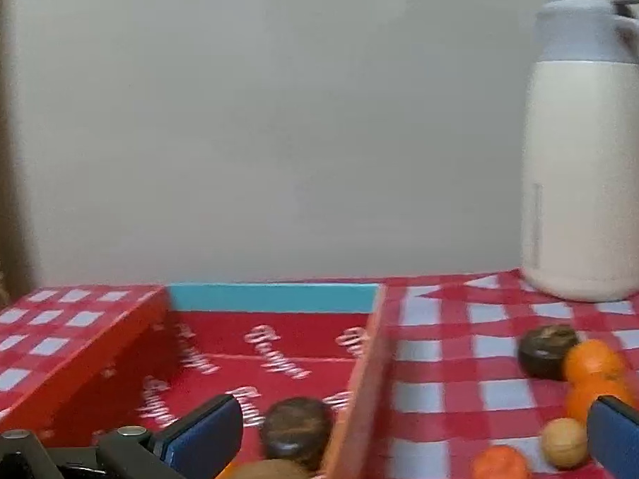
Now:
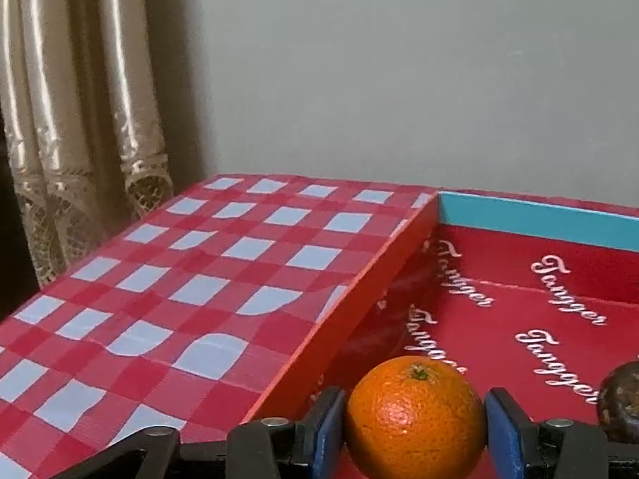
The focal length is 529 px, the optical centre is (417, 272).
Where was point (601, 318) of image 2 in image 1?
[305, 372]
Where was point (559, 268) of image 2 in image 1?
[269, 336]
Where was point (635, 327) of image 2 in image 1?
[334, 376]
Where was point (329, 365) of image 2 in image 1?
[54, 412]
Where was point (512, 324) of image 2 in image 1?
[229, 384]
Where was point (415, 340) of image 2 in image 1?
[147, 403]
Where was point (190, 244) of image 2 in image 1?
[6, 346]
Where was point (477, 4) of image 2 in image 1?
[233, 117]
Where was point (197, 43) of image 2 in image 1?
[20, 170]
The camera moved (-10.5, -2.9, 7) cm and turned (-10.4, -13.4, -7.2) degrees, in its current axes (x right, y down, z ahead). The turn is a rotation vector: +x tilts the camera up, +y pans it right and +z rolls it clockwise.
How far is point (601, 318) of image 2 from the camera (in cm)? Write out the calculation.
In image 1: (305, 372)
Lens distortion: too large to triangulate
Depth by eye ~ 29.8 cm
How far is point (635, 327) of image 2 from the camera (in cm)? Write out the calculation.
In image 1: (334, 376)
Lens distortion: too large to triangulate
Depth by eye ~ 28.9 cm
